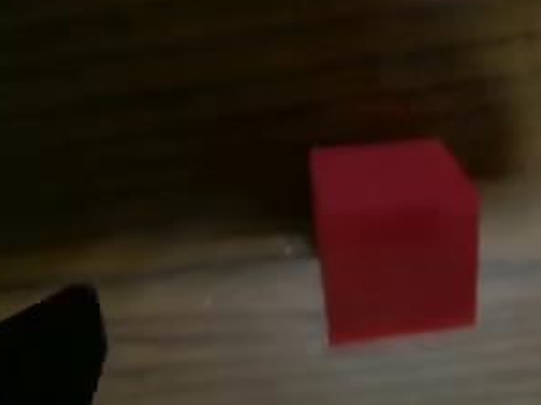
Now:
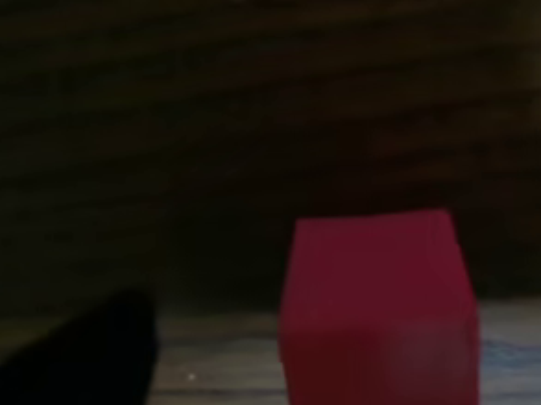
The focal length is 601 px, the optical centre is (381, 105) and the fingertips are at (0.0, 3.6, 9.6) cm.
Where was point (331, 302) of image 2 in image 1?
[359, 191]
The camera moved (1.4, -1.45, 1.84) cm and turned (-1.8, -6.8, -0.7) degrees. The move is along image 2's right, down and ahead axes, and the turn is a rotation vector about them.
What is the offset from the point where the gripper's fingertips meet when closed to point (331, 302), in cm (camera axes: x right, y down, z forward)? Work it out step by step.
In image 1: (359, 191)
Lens distortion: small
With the camera's turn undone = (359, 191) rotated by (1.8, 6.8, 0.7) degrees = (429, 172)
Shift in y = 172 - 302 = -130 px
Pixels from centre = 172 - 105 = 67 px
Depth = (focal length * move down - pixels from centre * move ahead) / shift = (601 * (-1.45) - 67 * 1.84) / (-130) = (-871.45 - 123.28) / (-130) = -994.73 / (-130) = 7.7 cm
Right of the camera = (x - centre x) * depth / focal length = (331 - 381) * 7.7 / 601 = -0.6 cm
Down from the camera = (y - centre y) * depth / focal length = (302 - 105) * 7.7 / 601 = 2.5 cm
From the fingertips = (right, down, depth) - fingertips = (-0.6, 2.5, 7.7) - (0.0, 3.6, 9.6) = (-0.6, -1.1, -1.9) cm
Between the fingers? no
